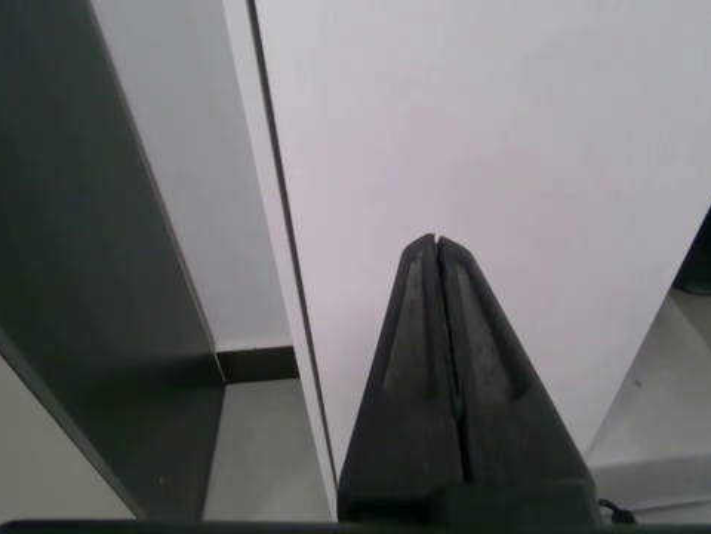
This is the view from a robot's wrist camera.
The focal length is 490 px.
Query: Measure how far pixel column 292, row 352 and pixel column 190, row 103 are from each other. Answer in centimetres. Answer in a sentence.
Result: They're about 38.7 cm apart.
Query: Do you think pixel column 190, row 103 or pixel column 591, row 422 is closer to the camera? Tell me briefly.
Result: Pixel column 591, row 422, by the look of it.
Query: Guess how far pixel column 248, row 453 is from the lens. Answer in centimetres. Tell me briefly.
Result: Depth: 69.5 cm.
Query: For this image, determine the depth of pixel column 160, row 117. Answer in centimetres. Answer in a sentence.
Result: Its depth is about 52.6 cm.
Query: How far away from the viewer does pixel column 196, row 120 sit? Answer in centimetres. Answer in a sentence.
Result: Its depth is about 52.8 cm.
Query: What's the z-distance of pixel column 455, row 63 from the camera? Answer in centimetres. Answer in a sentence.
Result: Its depth is about 23.0 cm.
